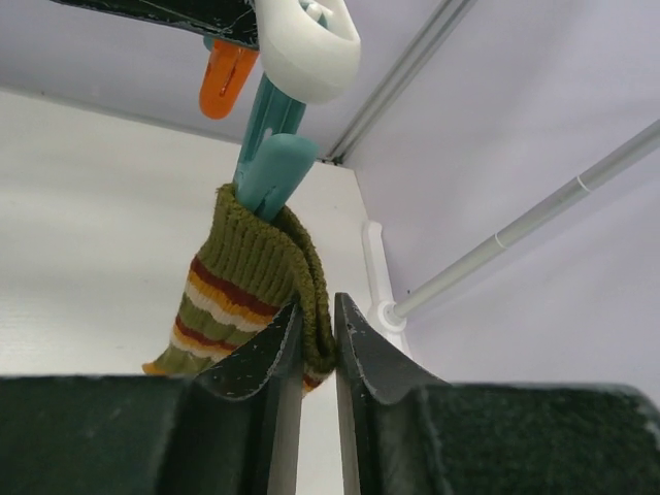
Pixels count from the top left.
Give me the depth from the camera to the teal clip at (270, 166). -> I'd estimate 5.4 inches.
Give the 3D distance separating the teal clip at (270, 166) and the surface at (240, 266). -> ~1.8 inches
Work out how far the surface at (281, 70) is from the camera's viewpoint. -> Roughly 4.1 inches.
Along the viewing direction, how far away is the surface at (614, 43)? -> About 17.0 inches.
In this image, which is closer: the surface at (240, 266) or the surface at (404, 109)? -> The surface at (240, 266) is closer.
